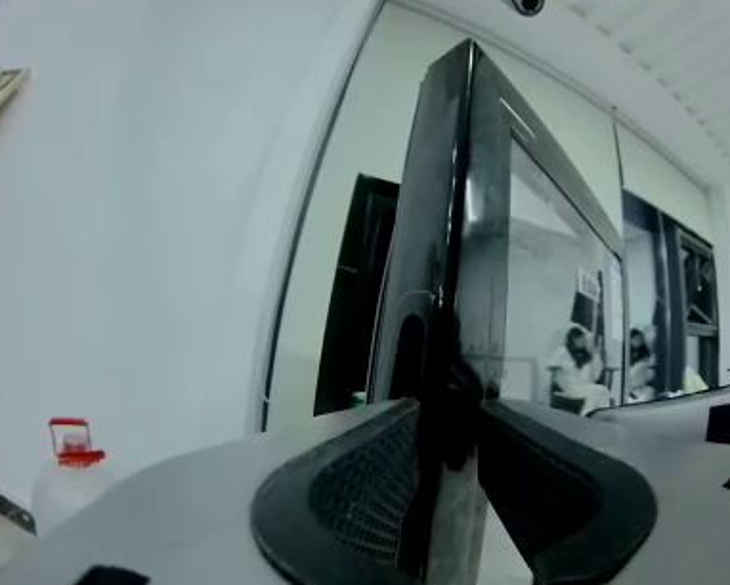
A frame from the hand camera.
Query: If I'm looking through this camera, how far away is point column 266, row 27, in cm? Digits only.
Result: 84.3
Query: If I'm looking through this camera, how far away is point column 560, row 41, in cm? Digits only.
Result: 109.4
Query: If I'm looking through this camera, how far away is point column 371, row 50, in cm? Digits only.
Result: 107.3
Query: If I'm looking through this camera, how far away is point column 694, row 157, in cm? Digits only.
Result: 137.6
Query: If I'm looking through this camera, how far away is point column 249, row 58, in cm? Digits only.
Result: 82.8
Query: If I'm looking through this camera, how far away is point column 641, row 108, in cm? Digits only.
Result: 124.3
